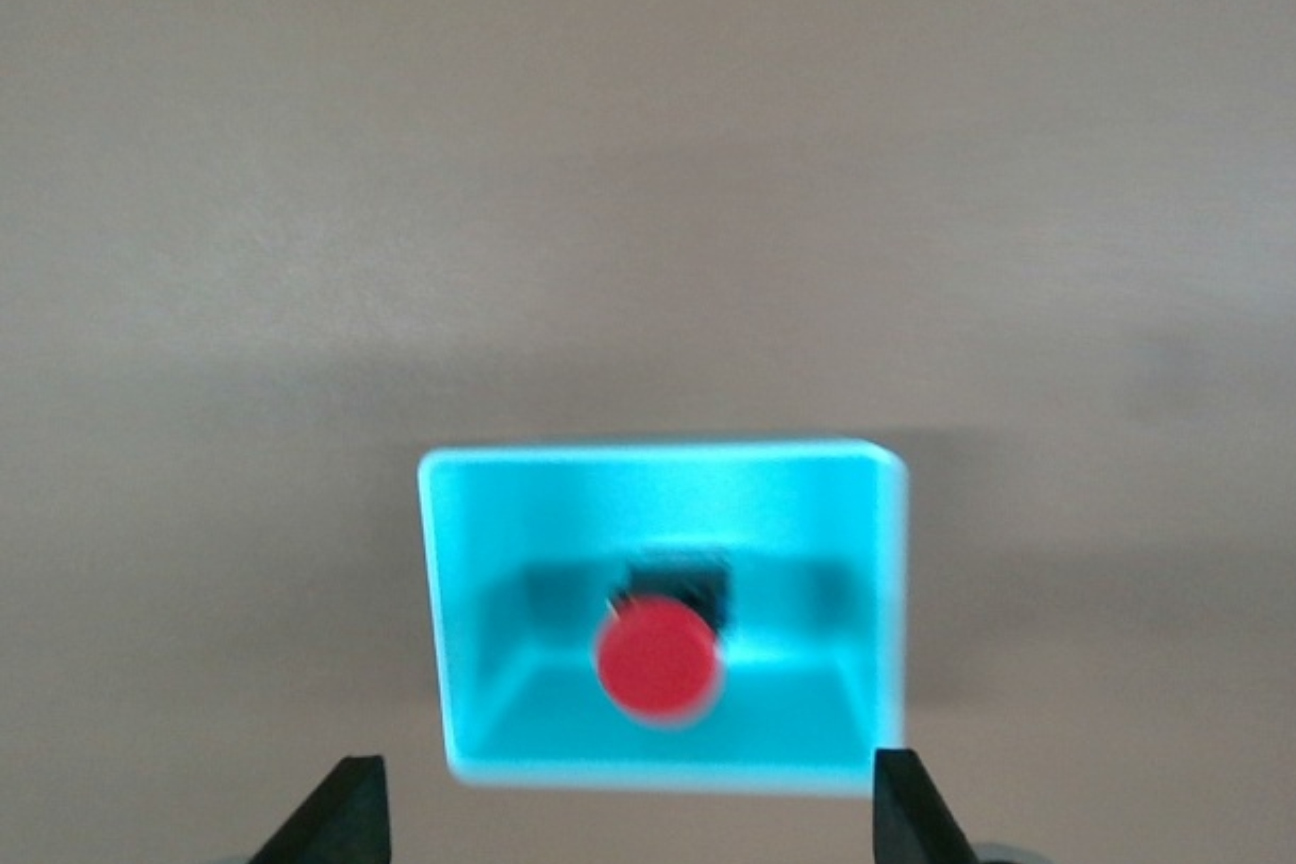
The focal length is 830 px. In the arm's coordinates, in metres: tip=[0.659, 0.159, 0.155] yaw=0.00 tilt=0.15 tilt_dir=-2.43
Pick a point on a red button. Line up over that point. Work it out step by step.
Red button: at (660, 658)
Spot straight below the gripper: (684, 620)
Error right in the image ≈ -0.007 m
Error up in the image ≈ -0.012 m
Image right, in the arm's axes = (cos(yaw), sin(yaw)) = (cos(0.00), sin(0.00)) = (1.000, 0.000)
Image up, in the arm's axes = (-sin(yaw), cos(yaw)) = (0.000, 1.000)
Move = error right × image right + error up × image up = -0.007 × (1.000, 0.000) + (-0.012) × (0.000, 1.000) = (-0.007, -0.012) m
New position = tip + move = (0.659, 0.159) + (-0.007, -0.012) = (0.652, 0.147) m
Distance to move = √((-0.007)² + (-0.012)²) = 0.014 m
Lined up already (within 0.02 m)? 0.014 < 0.02, so yes
